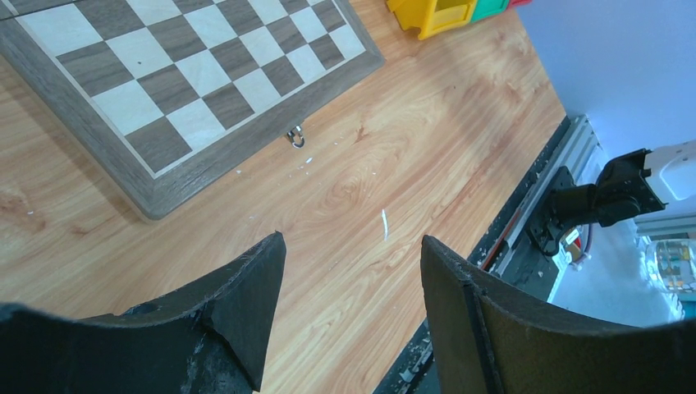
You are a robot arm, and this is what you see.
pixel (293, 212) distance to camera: 0.321 m
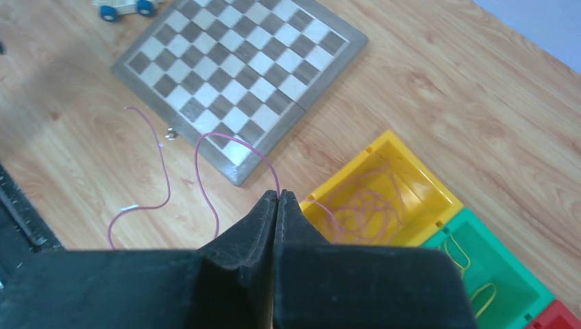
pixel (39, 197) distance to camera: 0.462 m
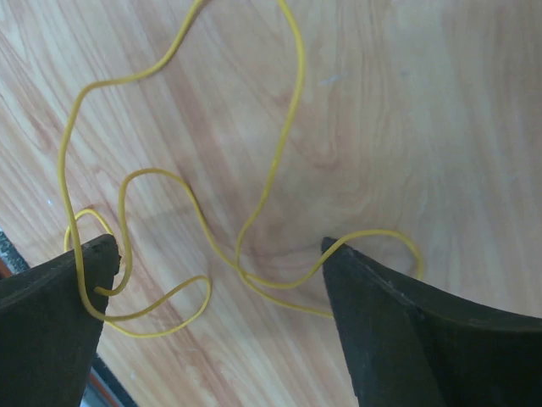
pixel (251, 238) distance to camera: 0.157 m
